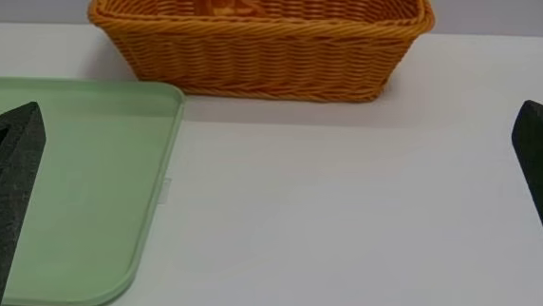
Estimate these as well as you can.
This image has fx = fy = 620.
Say whether the point at (392, 131) is located less than 80cm from the camera that shot this. Format: JSON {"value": true}
Can you estimate how far the point at (483, 53) is from the point at (496, 81), in centimeters? No need to be exact. Format: JSON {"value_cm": 6}
Judging from the image, how far is the point at (234, 124) from the point at (62, 107), in centimeters? No need to be exact. Format: JSON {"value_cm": 16}
how far away is the point at (22, 289) from the point at (85, 143)
Measure in centimeters. No need to be exact. Format: JSON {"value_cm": 16}
Report the depth value at the point at (483, 53). Measure in centimeters. No need to be exact. Format: JSON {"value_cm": 65}
distance from camera to the point at (62, 107), in centimeters? No need to be exact. Format: JSON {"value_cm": 54}
The point at (22, 289) is how far from the camera, in centimeters? No need to be exact. Format: JSON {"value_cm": 36}
Is the point at (496, 81) or is the point at (85, 143) the farther one from the camera? Format: JSON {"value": "point at (496, 81)"}
